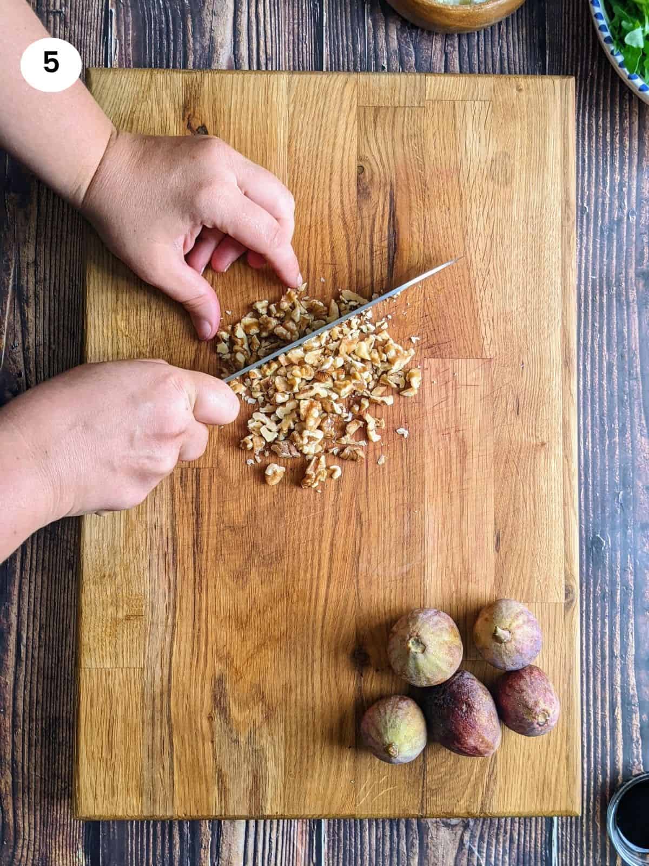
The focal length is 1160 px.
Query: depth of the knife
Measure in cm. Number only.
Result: 77.2
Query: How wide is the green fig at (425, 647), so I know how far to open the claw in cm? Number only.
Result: 5.0
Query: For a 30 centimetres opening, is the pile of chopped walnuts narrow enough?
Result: Yep.
